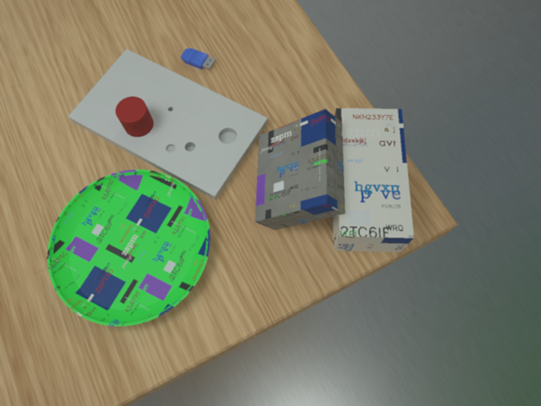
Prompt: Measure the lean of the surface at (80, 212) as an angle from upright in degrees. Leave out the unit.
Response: 59

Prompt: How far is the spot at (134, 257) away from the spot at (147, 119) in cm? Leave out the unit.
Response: 13.1

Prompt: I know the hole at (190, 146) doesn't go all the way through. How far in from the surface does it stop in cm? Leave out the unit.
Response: 0.9

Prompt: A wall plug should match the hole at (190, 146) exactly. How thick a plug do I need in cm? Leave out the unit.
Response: 1.1

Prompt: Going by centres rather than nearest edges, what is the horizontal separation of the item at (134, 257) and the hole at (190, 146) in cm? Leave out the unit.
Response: 10.9

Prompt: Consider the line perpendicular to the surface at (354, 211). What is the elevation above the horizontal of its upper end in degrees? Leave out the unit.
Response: 90

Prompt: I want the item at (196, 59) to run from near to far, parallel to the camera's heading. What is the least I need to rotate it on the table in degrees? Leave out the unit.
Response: 62

